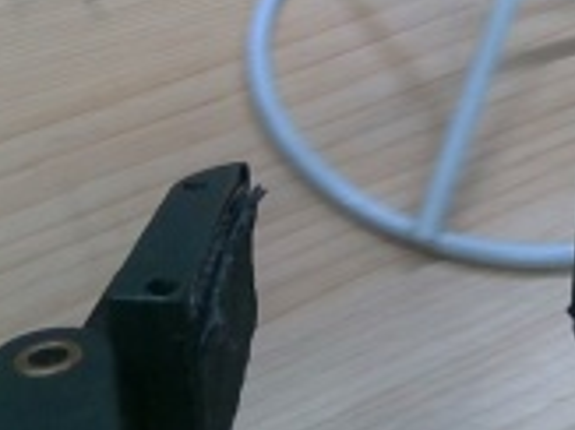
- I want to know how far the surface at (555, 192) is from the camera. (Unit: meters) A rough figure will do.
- ~0.18 meters
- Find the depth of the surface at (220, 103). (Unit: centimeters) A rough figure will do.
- ~20 centimeters
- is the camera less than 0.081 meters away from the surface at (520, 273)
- no
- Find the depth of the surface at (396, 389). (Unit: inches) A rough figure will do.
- ~6 inches
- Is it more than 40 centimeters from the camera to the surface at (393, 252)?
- no
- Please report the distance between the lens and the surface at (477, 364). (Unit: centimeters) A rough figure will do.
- ~16 centimeters
